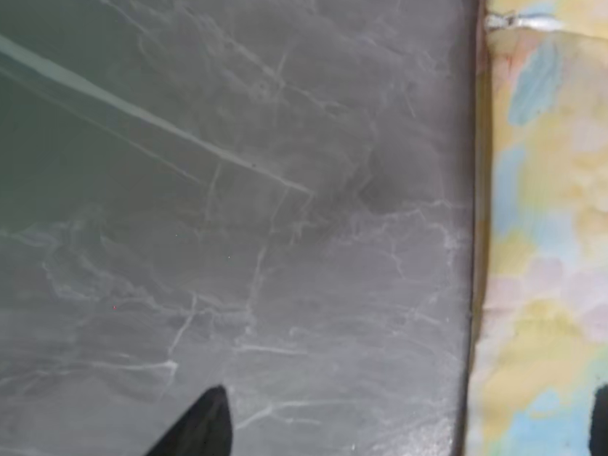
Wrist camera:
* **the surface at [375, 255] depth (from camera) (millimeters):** 166
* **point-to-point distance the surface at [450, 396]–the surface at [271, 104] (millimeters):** 109
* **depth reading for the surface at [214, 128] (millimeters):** 169
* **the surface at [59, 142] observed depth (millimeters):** 179
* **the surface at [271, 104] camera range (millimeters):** 164
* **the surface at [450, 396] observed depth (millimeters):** 169
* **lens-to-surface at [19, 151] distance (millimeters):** 182
